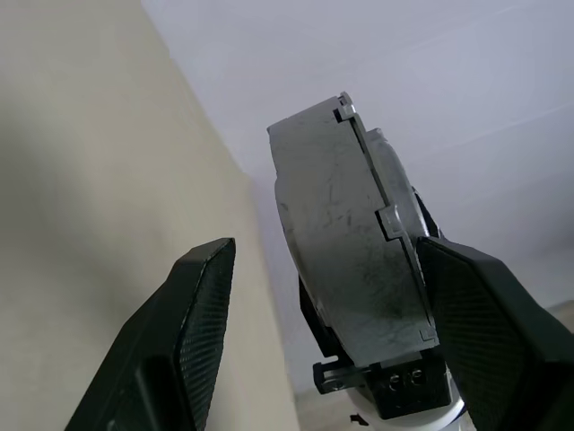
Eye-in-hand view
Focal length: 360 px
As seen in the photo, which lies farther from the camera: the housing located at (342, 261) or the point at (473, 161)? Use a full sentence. Comparing the housing located at (342, 261) with the point at (473, 161), the object at greater depth is the point at (473, 161).
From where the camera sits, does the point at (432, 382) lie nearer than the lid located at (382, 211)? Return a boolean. False
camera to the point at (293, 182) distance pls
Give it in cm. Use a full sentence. The estimated depth of the point at (293, 182) from the camera is 10.0 centimeters.
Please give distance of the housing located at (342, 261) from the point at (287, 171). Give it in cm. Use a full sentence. The housing located at (342, 261) and the point at (287, 171) sit about 3.0 centimeters from each other.
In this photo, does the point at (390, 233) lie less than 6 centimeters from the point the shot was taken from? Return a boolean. False
